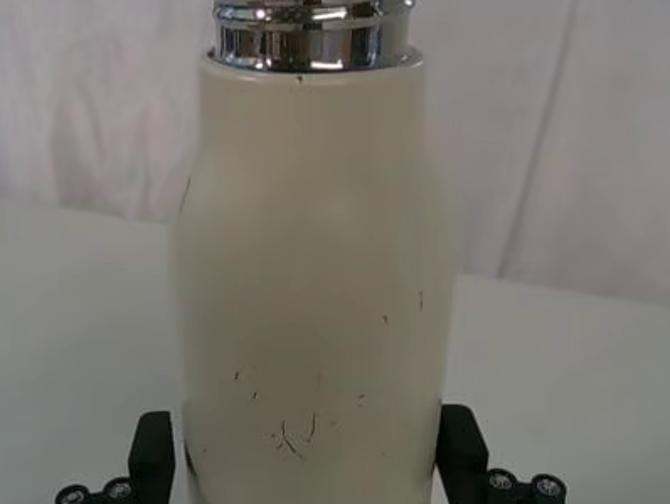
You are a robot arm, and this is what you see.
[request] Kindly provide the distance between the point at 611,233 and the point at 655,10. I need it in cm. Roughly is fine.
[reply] 15
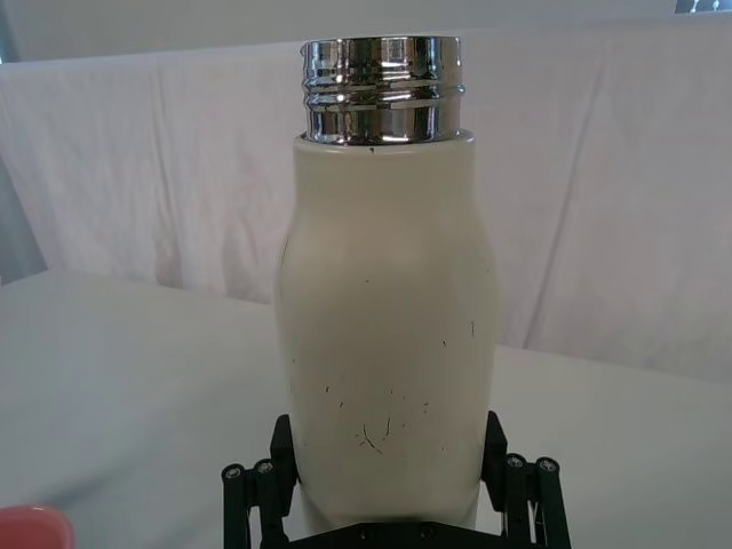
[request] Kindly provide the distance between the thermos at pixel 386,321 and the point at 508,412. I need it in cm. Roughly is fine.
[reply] 31
